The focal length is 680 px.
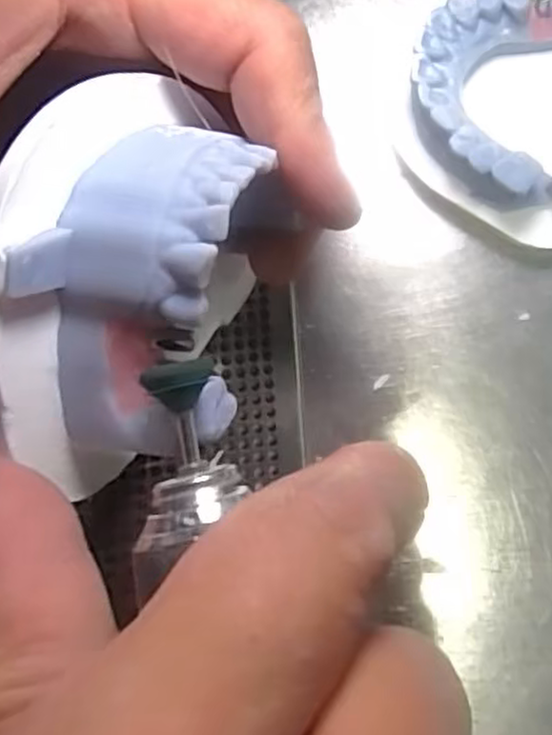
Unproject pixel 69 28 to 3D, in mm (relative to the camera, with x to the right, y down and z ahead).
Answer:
(-38, -62, 121)

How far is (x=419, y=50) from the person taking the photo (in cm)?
15.6

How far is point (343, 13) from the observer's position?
18.6 cm

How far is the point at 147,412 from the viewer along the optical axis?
129 millimetres

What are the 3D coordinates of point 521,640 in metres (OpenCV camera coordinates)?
(0.092, 0.095, 0.269)

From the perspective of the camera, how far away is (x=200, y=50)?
0.119m

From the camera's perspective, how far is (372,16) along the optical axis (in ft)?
0.606

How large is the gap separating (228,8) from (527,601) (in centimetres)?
23.8

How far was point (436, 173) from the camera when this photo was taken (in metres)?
0.172

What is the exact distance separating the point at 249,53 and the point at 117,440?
0.072m

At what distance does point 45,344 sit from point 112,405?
0.049 feet

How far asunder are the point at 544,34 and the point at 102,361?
136mm

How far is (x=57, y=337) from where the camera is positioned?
12.4 centimetres

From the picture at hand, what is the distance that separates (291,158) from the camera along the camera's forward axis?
12.4 centimetres

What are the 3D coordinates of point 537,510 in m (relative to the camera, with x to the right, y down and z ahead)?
(0.101, 0.052, 0.267)

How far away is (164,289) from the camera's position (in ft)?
0.375
